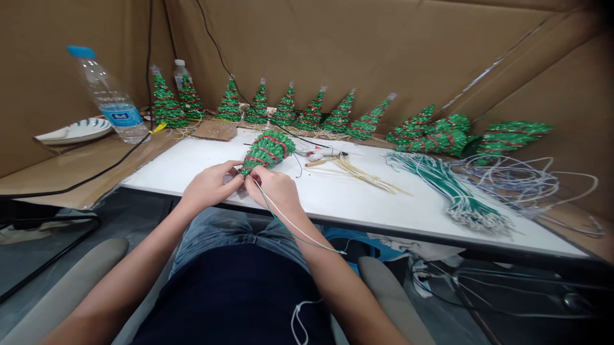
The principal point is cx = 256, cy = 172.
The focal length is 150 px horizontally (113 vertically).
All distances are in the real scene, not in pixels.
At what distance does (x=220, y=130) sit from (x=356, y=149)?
0.445 meters

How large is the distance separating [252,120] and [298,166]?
1.187 feet

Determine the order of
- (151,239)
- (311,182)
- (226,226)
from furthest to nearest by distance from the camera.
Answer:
(226,226)
(311,182)
(151,239)

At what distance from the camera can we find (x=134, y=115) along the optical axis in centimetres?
33.3

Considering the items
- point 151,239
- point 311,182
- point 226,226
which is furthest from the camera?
point 226,226

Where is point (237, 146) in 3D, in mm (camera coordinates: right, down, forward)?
(-54, -99, 440)

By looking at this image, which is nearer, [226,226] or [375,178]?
[375,178]

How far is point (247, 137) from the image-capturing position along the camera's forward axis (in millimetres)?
498

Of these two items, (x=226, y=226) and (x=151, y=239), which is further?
(x=226, y=226)

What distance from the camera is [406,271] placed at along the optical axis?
2.516 feet

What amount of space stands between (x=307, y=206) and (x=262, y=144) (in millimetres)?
186

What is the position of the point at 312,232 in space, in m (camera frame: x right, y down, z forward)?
(0.084, 0.119, 0.223)

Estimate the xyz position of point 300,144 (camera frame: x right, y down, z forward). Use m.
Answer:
(0.127, -0.103, 0.437)

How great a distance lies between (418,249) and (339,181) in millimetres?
394

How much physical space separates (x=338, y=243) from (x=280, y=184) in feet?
2.972

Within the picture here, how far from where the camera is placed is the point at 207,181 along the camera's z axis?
0.240 meters

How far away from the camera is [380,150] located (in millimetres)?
489

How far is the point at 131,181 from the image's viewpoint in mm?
283

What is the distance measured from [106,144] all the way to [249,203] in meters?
0.399

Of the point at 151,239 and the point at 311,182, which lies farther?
the point at 311,182

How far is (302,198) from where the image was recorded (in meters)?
0.290

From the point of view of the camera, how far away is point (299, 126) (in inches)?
23.70

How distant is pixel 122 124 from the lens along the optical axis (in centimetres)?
33.4
